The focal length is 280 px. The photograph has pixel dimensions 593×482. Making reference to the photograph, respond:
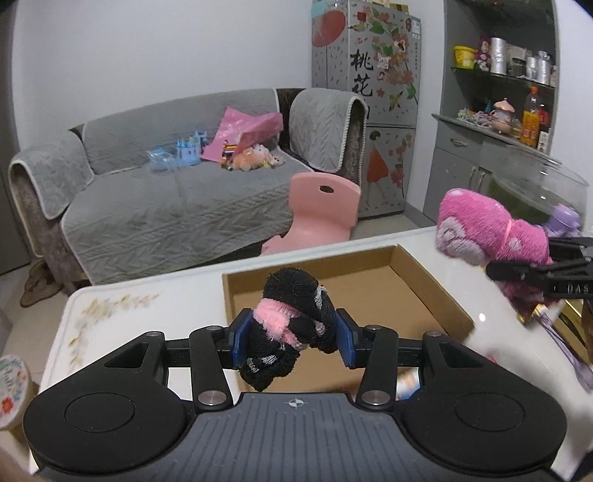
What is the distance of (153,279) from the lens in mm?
477

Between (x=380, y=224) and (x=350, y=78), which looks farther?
(x=380, y=224)

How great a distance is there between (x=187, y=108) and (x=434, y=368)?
5.170 feet

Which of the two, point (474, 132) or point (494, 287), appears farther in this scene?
point (474, 132)

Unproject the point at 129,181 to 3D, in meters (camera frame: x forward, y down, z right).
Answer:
(1.118, -0.339, -0.788)

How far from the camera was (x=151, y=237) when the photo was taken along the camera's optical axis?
1004mm

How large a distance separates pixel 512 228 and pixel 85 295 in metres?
0.65

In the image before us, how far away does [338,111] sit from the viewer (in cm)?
99.4

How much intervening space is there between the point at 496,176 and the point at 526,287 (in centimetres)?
51.7

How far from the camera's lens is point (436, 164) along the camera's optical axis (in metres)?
1.31

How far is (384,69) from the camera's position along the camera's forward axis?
113.0 cm

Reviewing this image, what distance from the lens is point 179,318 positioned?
1.319 ft

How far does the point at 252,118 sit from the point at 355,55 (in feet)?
2.06

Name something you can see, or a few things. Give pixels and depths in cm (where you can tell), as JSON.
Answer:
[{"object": "grey sofa", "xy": [167, 200], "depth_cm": 99.7}, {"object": "open cardboard box", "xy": [371, 293], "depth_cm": 44.9}, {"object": "pink band", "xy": [272, 316]}, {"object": "white table", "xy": [148, 315], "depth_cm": 40.2}, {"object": "pink chair", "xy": [319, 215], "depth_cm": 99.6}, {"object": "magenta sock", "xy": [482, 230], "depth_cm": 19.0}]

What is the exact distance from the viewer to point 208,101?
1294 millimetres

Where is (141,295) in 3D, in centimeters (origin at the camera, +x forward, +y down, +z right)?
(43.8, 7.7, -27.4)

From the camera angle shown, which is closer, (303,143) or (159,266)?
(159,266)

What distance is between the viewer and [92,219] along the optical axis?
35.15 inches
